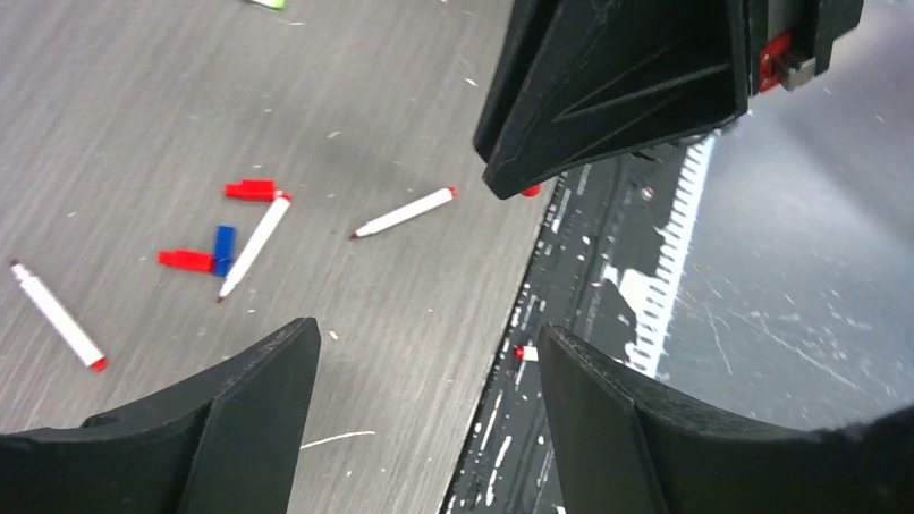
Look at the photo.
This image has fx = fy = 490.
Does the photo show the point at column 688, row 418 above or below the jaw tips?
Below
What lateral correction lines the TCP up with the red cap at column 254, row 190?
12.0cm to the left
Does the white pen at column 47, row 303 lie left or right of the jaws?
Left
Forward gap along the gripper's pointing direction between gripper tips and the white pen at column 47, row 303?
Approximately 9.7cm
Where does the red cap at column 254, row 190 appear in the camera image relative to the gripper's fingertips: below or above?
Above
